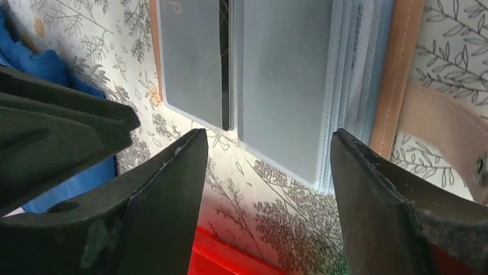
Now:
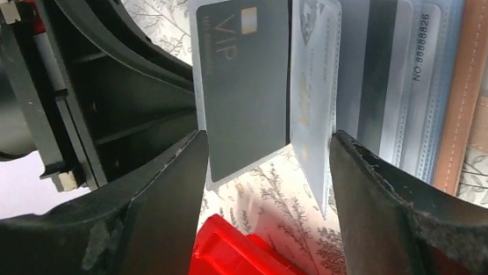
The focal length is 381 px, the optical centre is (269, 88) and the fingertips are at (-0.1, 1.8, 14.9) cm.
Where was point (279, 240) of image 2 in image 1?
[219, 225]
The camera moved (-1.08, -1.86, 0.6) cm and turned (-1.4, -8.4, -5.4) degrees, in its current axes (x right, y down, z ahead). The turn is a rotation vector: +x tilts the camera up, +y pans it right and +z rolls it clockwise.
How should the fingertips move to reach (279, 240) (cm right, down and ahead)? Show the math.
Match in image 1: (219, 225)
Lens distortion: small
Without the rotation = (219, 225) rotated by (1.4, 8.4, 5.4) degrees = (263, 211)
Shift in y = 211 - 240 = -29 px
Pixels from centre = 211 - 88 = 123 px
Depth = (focal length * move down - pixels from centre * move ahead) / shift = (381 * (-1.86) - 123 * 0.6) / (-29) = (-708.66 - 73.8) / (-29) = -782.46 / (-29) = 27.0 cm
Right of the camera = (x - centre x) * depth / focal length = (279 - 269) * 27.0 / 381 = 0.7 cm
Down from the camera = (y - centre y) * depth / focal length = (240 - 88) * 27.0 / 381 = 10.8 cm
From the fingertips = (right, down, depth) - fingertips = (0.7, 10.8, 27.0) - (-0.1, 1.8, 14.9) = (0.8, 9.0, 12.1) cm
If I closed now, would that point be between the fingertips? no
